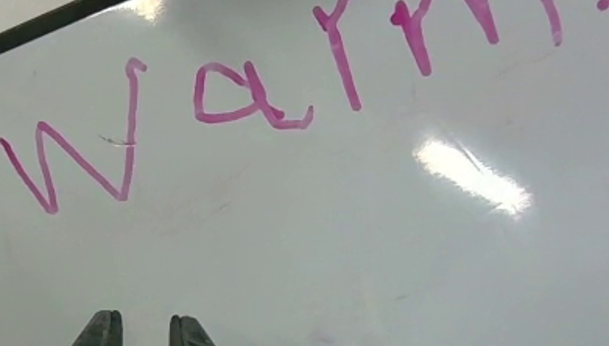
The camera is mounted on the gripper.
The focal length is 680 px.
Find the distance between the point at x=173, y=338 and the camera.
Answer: Around 12.2 cm.
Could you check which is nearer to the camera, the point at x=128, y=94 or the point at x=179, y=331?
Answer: Should be the point at x=179, y=331.
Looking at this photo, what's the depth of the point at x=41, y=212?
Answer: About 19.6 cm from the camera.
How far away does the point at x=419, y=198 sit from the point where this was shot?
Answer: About 19.5 cm from the camera.
